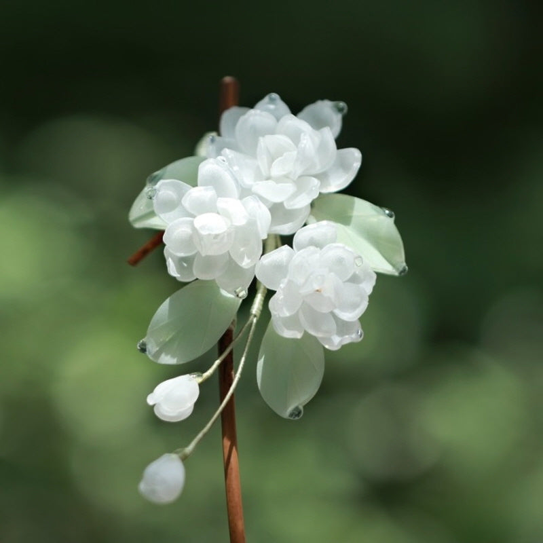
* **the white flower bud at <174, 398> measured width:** 0.3 inches
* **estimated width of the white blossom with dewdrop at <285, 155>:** 1.3 inches
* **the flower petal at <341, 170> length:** 0.5 inches
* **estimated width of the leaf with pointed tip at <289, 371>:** 0.5 inches
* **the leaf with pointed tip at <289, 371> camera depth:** 9.3 inches
